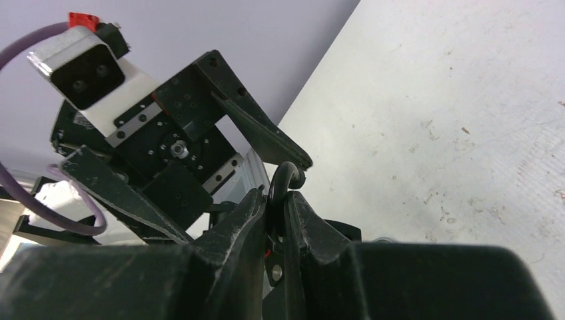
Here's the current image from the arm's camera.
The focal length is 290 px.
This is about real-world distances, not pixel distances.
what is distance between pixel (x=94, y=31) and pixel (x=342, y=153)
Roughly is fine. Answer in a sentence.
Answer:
The distance is about 417 mm.
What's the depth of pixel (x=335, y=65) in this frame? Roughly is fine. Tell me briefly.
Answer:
Roughly 622 mm.
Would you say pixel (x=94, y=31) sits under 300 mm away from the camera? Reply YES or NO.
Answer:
YES
